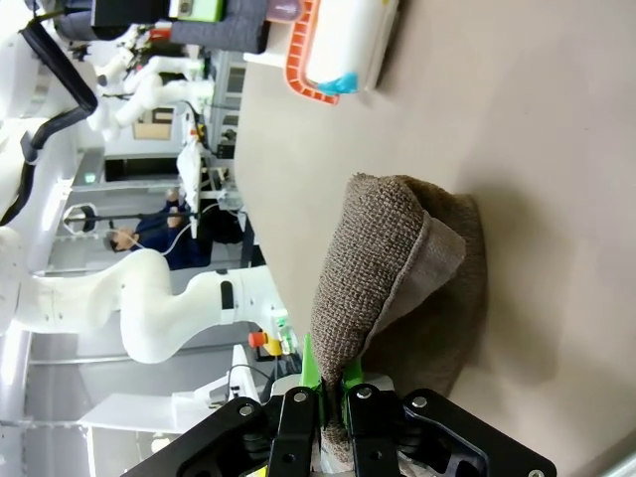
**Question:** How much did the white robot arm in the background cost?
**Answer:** Can't tell from the photo.

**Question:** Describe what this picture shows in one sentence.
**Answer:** A gripper holds a folded brown cloth over a beige table, with white robot arms and a seated person in the lab behind, all seen sideways.

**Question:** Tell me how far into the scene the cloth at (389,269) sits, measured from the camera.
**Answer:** 120 mm

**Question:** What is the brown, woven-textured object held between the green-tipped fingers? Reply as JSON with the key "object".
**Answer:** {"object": "cloth"}

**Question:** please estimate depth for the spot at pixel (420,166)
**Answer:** 237 mm

